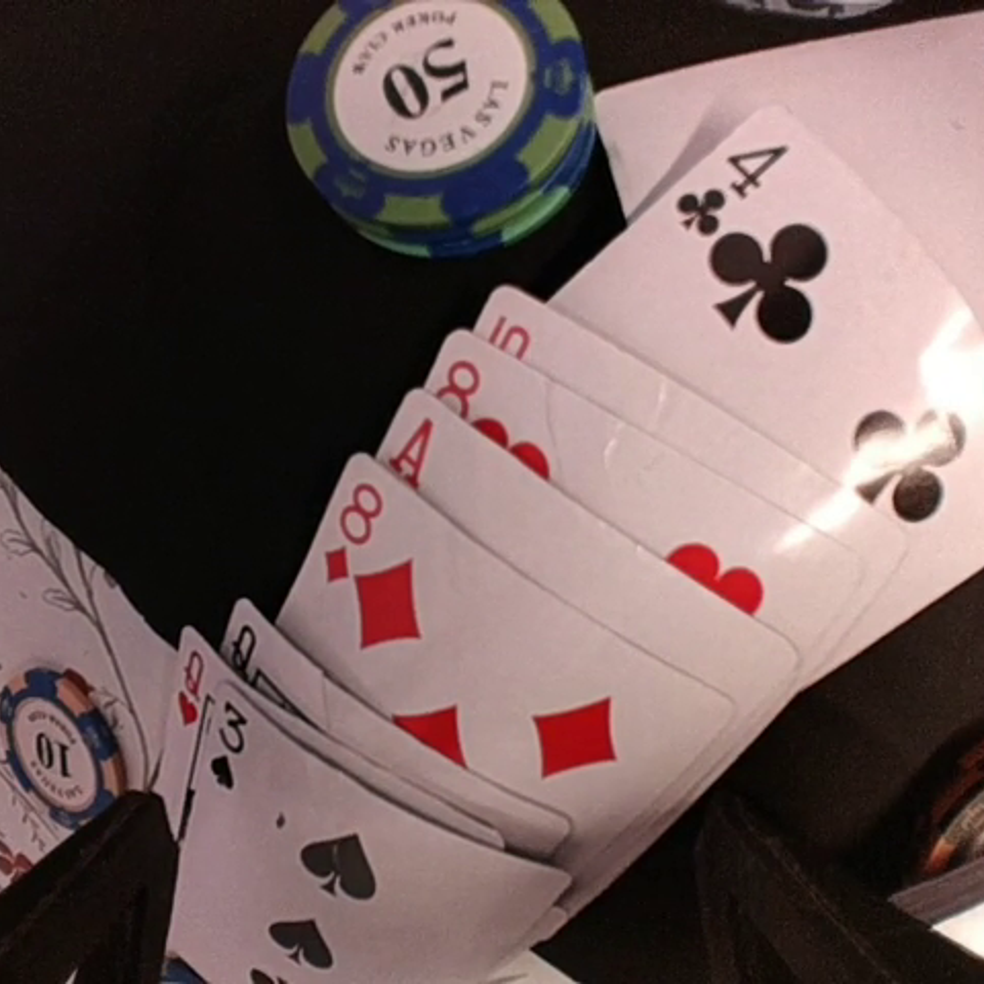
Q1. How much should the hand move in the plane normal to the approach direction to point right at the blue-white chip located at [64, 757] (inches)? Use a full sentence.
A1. Aligning the claw with the blue-white chip located at [64, 757] in the gripper's frame takes 3.2 in to the left and 0.9 in down.

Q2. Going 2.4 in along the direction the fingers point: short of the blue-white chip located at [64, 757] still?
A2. no

